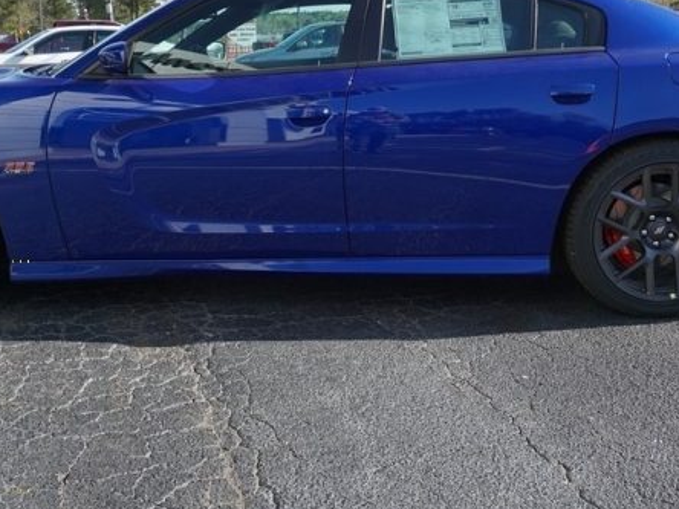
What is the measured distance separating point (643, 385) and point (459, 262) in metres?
0.87

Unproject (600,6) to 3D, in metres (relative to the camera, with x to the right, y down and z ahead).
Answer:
(1.12, -1.06, 3.25)

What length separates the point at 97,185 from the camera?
3177mm

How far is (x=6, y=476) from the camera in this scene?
2.24m

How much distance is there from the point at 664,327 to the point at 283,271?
162 cm

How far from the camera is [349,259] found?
3.31 metres

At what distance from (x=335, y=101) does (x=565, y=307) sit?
1.40 meters

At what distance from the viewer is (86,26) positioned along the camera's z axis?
46.4ft

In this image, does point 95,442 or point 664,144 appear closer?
point 95,442

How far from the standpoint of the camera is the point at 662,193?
3313 millimetres

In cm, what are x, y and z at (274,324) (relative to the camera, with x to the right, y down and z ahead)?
(-28, 30, 332)

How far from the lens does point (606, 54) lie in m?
3.19

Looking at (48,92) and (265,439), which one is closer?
(265,439)

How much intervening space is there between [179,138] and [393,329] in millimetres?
1199

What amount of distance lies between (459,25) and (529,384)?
1.50 meters

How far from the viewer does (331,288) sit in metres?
3.78

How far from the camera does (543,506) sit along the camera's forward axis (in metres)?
2.13

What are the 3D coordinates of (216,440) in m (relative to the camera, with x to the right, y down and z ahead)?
(-0.38, 0.57, 2.44)

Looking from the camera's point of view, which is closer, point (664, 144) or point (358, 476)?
point (358, 476)

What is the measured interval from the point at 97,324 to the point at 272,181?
3.26 feet

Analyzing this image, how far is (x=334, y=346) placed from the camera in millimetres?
3112
